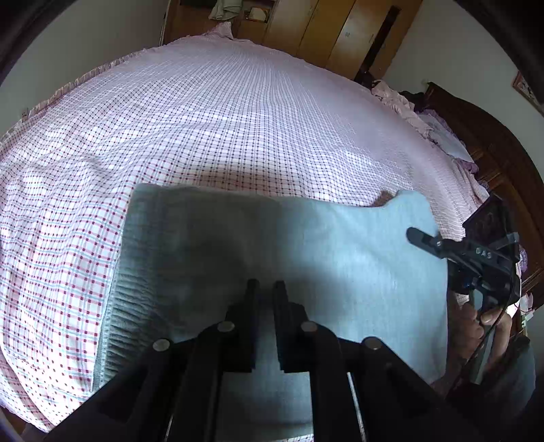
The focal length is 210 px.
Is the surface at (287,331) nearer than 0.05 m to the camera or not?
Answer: Nope.
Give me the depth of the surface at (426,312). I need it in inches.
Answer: About 6.6 in.
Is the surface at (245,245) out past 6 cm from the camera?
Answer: Yep.
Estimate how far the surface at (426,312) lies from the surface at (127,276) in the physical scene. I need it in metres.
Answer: About 0.282 m.
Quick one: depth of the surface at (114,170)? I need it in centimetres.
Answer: About 16.4 cm.
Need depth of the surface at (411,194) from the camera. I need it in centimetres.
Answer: About 24.4 cm.
